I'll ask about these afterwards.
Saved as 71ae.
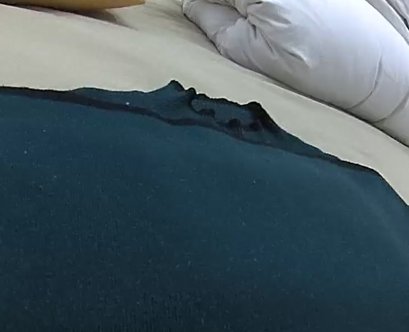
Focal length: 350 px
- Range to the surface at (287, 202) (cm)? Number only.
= 22.4
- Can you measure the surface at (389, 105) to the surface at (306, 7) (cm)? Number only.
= 27.8
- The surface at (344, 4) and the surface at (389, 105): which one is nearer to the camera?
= surface at (344, 4)
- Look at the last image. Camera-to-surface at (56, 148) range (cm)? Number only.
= 16.7
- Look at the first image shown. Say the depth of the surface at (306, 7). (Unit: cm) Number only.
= 48.7
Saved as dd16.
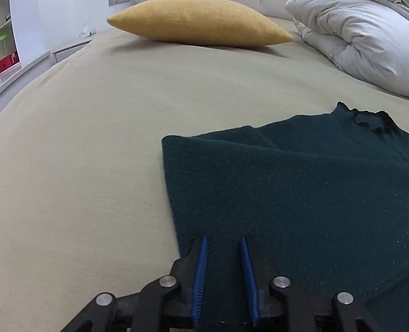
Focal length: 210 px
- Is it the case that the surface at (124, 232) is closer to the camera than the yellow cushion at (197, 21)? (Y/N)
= Y
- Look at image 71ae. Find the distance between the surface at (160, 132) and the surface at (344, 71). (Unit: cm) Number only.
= 43.8
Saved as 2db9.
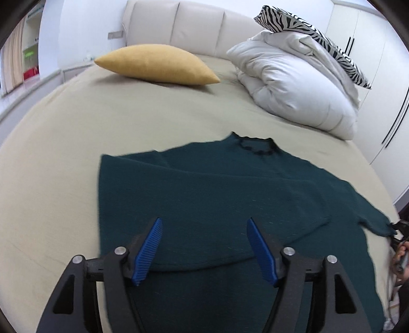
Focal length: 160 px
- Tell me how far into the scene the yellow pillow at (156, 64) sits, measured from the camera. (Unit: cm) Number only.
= 41.9
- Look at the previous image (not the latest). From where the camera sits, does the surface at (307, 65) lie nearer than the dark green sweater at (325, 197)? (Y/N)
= N
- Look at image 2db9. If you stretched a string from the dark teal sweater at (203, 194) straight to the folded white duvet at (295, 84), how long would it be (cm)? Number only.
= 45.0
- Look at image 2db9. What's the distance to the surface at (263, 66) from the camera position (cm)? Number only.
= 46.0
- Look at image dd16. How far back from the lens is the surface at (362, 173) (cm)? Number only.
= 15.7
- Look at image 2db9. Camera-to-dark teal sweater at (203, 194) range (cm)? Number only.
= 20.3
